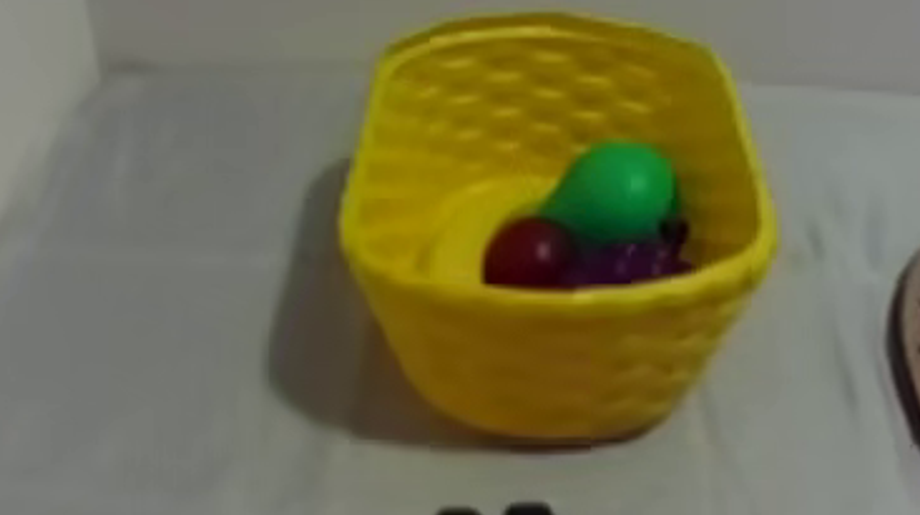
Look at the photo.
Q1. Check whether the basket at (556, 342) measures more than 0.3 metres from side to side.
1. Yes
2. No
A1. 2. No

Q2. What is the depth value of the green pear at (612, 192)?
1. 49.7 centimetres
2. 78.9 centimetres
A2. 1. 49.7 centimetres

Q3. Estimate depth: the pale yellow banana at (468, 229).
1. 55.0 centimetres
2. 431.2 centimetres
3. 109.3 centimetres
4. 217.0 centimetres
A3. 1. 55.0 centimetres

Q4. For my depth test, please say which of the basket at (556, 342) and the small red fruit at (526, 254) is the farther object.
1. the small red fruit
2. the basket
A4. 1. the small red fruit

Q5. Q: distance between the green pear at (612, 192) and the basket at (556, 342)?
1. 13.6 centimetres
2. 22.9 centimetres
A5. 1. 13.6 centimetres

